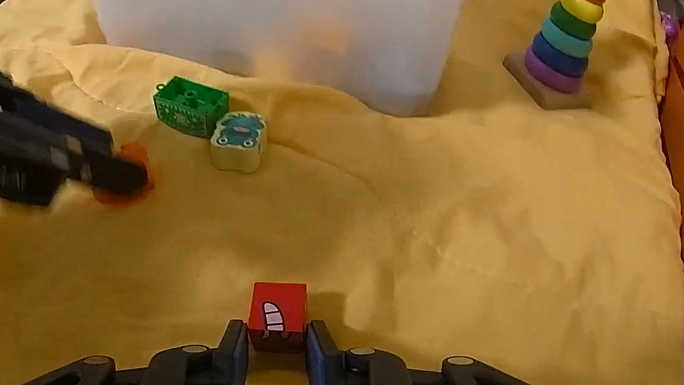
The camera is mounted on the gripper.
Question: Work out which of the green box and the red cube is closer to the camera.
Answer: The red cube

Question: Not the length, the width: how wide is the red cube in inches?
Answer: 0.7 inches

